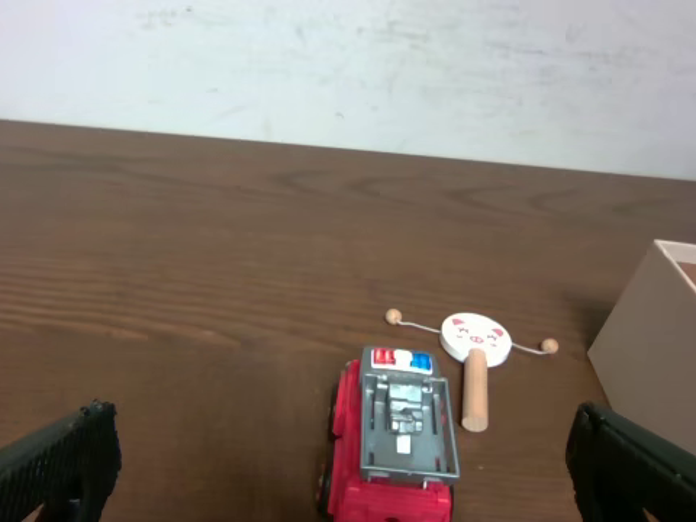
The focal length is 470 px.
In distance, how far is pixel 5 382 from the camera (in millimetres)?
278

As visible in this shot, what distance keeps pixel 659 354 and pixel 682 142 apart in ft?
1.501

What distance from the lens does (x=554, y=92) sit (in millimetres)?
570

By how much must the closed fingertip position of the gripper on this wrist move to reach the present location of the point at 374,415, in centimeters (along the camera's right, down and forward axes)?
(1.5, 3.3, 10.9)

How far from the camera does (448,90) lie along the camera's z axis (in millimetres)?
568

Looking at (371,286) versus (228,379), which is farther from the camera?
(371,286)

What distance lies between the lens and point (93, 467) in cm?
8.6

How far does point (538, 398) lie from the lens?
31.4 cm

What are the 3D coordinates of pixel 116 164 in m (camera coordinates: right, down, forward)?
(-0.256, -0.107, 0.513)

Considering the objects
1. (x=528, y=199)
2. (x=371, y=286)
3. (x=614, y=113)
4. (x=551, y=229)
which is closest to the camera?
(x=371, y=286)

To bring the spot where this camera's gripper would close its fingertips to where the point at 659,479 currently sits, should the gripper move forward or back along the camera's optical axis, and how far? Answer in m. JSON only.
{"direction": "back", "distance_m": 0.023}

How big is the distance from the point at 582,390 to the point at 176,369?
0.897 feet

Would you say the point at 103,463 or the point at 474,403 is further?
the point at 474,403

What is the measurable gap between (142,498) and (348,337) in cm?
16.3

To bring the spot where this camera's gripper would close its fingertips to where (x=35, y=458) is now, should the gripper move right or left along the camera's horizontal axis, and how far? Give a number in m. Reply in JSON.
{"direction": "left", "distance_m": 0.045}

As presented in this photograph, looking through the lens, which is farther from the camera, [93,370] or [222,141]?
[222,141]

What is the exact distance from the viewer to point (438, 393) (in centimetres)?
21.6

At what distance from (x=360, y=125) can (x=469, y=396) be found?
395 millimetres

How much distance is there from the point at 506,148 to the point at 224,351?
46.3 cm

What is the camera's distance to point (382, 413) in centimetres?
20.4

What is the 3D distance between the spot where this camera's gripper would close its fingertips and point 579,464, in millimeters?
51

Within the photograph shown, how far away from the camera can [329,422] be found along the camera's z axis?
28.2cm

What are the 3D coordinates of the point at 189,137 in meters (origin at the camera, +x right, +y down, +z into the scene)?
(-0.201, -0.156, 0.589)

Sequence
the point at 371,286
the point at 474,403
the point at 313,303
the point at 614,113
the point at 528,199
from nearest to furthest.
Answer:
the point at 474,403, the point at 313,303, the point at 371,286, the point at 528,199, the point at 614,113

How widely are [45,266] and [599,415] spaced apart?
0.399m

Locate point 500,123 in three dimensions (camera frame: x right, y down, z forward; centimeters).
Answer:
(19.1, -17.2, 59.3)

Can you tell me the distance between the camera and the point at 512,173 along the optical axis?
605 mm
